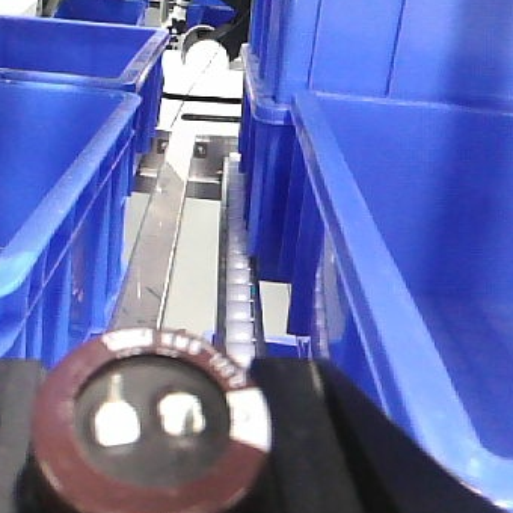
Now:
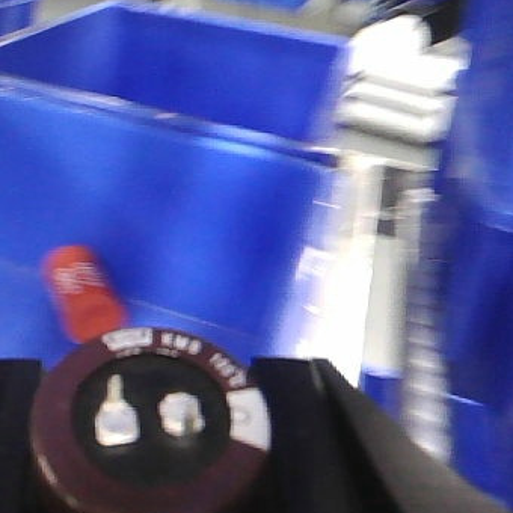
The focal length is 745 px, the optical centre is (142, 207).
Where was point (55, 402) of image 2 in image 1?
on the gripper
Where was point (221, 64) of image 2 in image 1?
[47, 59]
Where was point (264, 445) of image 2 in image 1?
on the gripper
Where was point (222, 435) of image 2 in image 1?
on the gripper
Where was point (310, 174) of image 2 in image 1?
[115, 96]
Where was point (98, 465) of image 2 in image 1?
on the gripper
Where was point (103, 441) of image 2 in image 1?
on the gripper
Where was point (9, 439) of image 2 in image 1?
on the gripper
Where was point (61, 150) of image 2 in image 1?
out of view
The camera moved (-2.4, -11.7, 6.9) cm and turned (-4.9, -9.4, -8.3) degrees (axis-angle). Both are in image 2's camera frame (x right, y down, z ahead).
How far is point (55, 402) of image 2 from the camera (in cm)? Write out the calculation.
In image 1: it moves with the camera, so can't triangulate
Depth ≈ 9.6 cm
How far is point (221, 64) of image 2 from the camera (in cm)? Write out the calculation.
In image 1: (47, 59)
Lens distortion: small
With the camera's turn undone = (47, 59) rotated by (4.9, 9.4, 8.3) degrees = (196, -11)
Shift in y = -11 - 64 = -75 px
Pixels from centre = -11 - 207 = -218 px
Depth = (focal length × move down - pixels from centre × move ahead) / shift = (745 × (-11.7) - (-218) × 6.9) / (-75) = (-8716.5 - (-1504.2)) / (-75) = -7212.3 / (-75) = 96.2 cm
